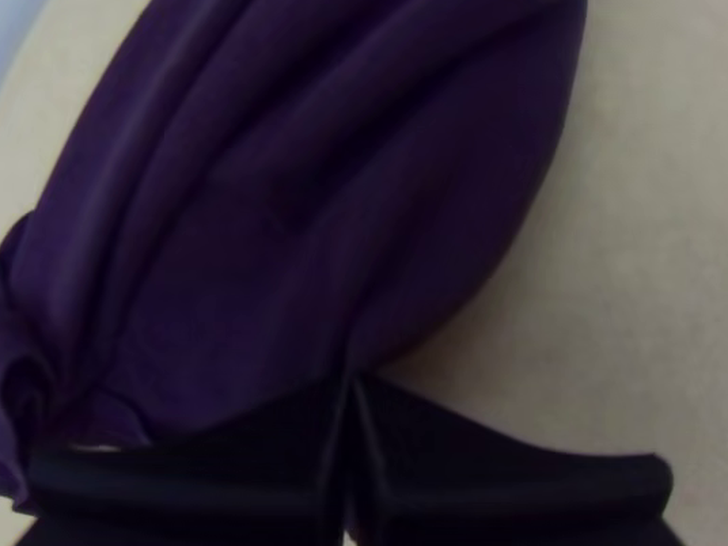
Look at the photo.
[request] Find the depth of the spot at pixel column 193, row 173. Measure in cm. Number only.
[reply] 14.1
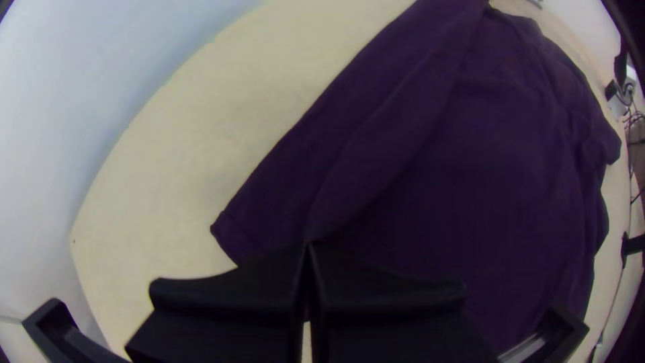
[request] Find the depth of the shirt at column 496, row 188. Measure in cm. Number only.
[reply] 14.1
